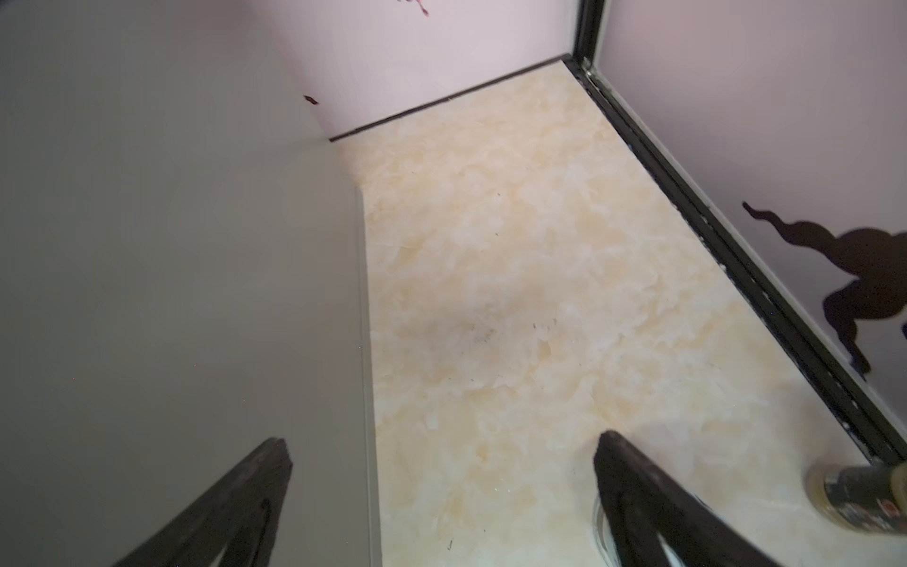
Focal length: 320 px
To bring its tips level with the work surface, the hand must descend 24.2 cm.
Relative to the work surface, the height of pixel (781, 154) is 5.8 cm.
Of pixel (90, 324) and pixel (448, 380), pixel (90, 324) is higher.
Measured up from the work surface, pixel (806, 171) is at 6.0 cm.
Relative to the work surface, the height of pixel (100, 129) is 28.9 cm.
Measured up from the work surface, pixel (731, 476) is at 0.0 cm.
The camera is 34.6 cm above the work surface.
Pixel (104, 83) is 29.5 cm above the work surface.
